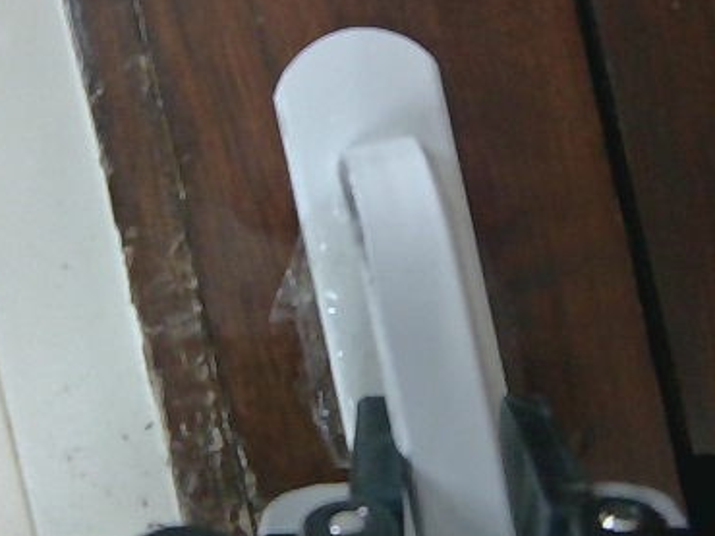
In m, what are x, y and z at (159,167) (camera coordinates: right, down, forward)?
(-0.036, -0.018, 0.164)

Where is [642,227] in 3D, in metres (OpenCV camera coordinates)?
(0.053, -0.008, 0.166)

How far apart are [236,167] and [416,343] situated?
0.05 m

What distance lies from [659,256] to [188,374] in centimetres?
8.9

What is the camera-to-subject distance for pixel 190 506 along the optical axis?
0.551 feet

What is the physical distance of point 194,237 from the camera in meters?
0.17

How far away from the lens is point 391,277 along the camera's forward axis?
0.14 metres

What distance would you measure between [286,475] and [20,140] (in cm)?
7.9

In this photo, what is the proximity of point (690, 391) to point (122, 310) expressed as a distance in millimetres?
107

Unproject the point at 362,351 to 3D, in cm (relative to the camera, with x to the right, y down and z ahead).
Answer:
(0.1, 1.4, 15.7)

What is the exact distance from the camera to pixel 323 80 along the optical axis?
158 millimetres

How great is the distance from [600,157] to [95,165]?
9.3cm

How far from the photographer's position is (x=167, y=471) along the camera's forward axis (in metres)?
0.17

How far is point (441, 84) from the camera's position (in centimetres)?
16.0

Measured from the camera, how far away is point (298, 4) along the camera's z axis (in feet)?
0.53

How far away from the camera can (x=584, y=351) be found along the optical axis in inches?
6.60

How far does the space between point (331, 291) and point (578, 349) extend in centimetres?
4.8

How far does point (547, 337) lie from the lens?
16.8 centimetres
